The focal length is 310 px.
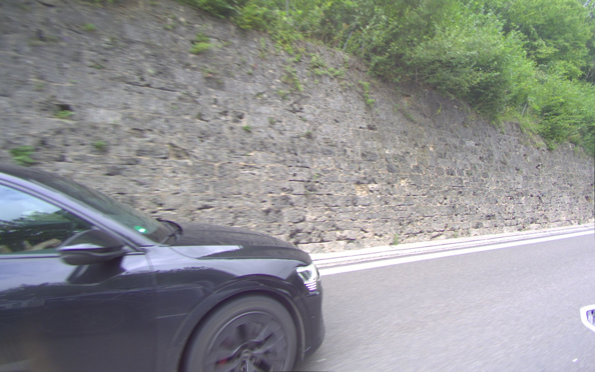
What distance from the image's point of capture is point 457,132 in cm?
1046

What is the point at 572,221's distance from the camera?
13.9m

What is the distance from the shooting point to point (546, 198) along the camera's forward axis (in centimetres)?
1298

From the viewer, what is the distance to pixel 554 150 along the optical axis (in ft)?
47.8

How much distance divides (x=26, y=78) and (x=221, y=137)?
9.89ft

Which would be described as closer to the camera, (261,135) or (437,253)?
(261,135)

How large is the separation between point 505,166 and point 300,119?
910 centimetres

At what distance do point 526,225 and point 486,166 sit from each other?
9.32ft

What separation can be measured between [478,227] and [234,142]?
27.3ft

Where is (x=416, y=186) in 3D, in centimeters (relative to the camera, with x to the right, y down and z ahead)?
(336, -5, 874)

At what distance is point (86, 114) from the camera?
16.1 ft

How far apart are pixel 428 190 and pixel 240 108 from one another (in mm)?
5935

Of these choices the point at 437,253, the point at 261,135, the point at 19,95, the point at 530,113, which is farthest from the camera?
the point at 530,113

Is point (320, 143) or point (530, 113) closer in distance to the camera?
point (320, 143)

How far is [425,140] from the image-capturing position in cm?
944

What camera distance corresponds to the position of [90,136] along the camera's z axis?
4.90 meters

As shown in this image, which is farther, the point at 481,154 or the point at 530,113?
the point at 530,113

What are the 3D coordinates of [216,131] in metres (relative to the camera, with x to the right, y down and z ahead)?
(-1.64, -1.08, 6.05)

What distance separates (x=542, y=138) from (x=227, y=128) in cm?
1493

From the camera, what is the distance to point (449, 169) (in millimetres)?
9772

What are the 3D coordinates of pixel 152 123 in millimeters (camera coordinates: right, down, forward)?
(-2623, -1107, 5433)

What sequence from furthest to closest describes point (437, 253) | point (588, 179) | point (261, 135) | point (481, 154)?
point (588, 179) > point (481, 154) > point (437, 253) > point (261, 135)

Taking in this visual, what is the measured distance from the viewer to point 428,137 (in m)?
9.56
